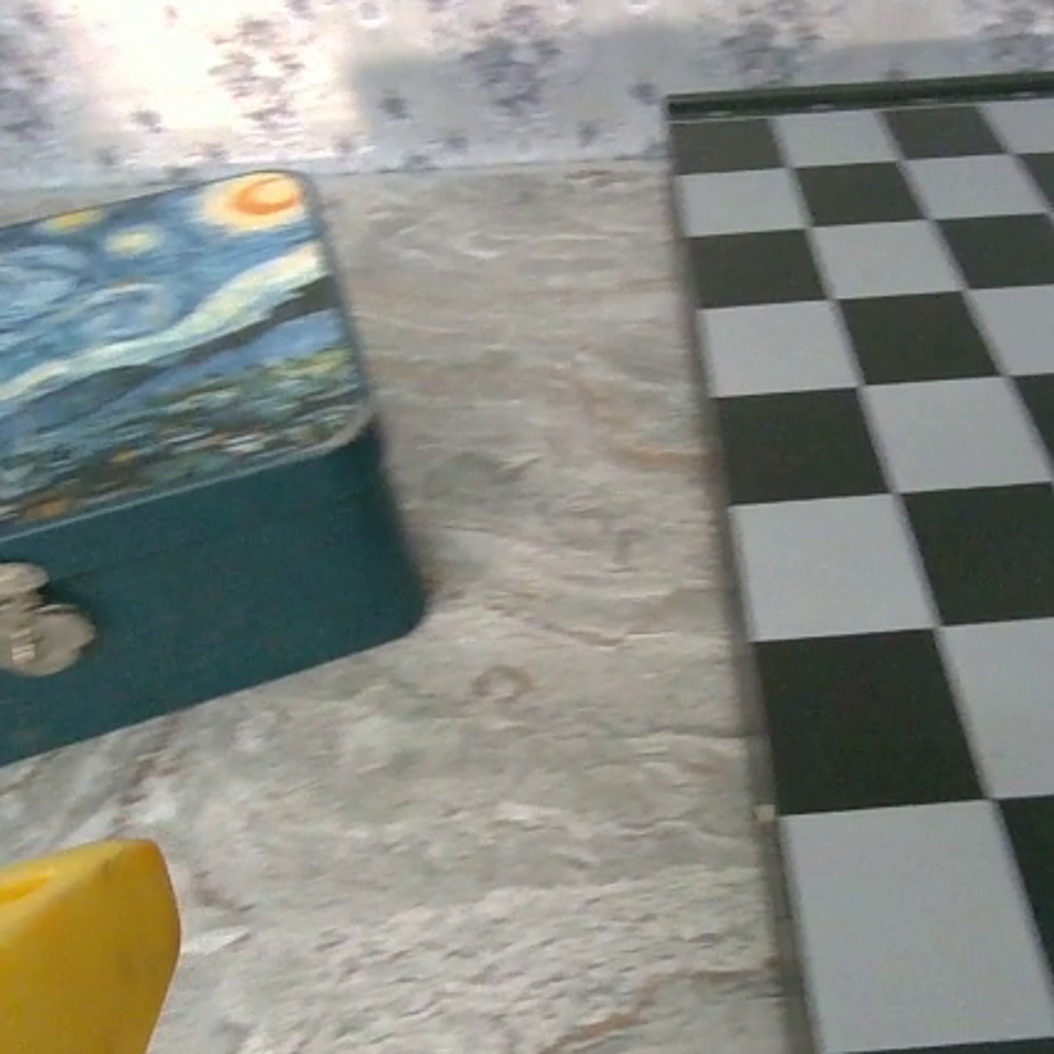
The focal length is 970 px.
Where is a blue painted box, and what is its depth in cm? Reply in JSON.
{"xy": [127, 517], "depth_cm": 19.9}
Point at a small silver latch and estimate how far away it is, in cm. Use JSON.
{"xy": [11, 630], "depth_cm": 20.8}
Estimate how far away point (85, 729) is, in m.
0.242
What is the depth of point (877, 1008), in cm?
15.8
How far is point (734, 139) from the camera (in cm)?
35.7
